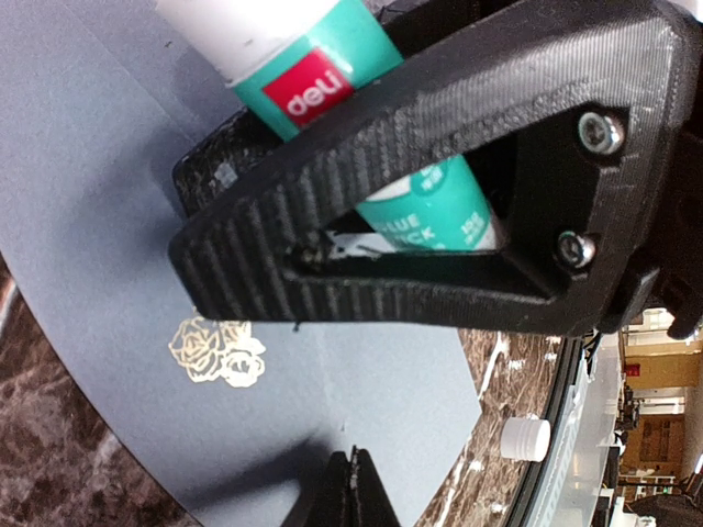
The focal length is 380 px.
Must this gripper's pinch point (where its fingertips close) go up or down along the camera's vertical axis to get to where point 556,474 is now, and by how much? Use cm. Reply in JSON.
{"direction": "down", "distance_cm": 12.2}

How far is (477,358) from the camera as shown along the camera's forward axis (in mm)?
160

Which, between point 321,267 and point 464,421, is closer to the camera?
point 321,267

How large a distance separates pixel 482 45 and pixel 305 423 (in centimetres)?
8.7

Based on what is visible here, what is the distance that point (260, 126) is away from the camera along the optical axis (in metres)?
0.07

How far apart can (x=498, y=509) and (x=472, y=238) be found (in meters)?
0.19

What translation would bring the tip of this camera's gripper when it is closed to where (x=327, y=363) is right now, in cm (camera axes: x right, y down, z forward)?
(-0.6, -2.8, 0.4)

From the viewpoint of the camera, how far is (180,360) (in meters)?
0.07

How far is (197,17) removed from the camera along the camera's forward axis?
0.04 meters

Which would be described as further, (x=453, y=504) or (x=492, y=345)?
(x=492, y=345)

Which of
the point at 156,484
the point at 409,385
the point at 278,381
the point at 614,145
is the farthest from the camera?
the point at 409,385

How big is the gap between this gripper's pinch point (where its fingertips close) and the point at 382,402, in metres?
0.02

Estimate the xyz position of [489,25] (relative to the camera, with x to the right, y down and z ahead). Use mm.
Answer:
(20, -32, 41)

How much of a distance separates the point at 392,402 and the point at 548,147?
0.293 feet

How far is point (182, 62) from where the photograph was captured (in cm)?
7.5

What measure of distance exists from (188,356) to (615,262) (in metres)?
0.08

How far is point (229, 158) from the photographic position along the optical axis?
6.8 cm

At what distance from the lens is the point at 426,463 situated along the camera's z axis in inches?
4.87

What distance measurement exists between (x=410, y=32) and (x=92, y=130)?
0.07 m

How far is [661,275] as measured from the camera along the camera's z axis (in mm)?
59

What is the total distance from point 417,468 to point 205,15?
0.14 m

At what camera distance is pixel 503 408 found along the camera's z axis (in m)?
0.18

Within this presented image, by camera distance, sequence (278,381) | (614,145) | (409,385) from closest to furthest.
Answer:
(614,145), (278,381), (409,385)

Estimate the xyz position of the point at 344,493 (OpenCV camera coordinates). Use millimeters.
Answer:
(0, 49, 71)

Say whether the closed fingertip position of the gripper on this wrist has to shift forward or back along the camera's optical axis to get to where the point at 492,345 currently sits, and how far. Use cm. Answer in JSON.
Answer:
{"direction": "forward", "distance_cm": 8.0}

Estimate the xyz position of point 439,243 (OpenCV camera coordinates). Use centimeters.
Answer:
(1.7, -0.4, 6.5)

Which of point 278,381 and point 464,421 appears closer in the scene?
point 278,381
